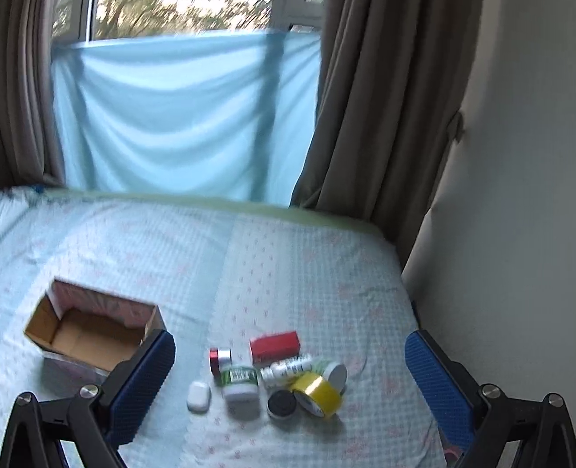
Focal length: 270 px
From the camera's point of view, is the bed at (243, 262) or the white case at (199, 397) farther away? bed
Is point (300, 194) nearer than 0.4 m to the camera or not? no
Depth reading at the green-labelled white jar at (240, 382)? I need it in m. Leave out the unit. 0.416
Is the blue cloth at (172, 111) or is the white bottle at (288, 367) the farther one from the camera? blue cloth
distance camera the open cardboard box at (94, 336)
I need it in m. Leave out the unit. 0.471
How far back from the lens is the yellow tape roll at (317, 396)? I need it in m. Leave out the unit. 0.384
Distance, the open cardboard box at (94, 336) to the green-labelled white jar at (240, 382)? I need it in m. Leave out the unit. 0.362
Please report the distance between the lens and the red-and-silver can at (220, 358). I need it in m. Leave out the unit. 0.459
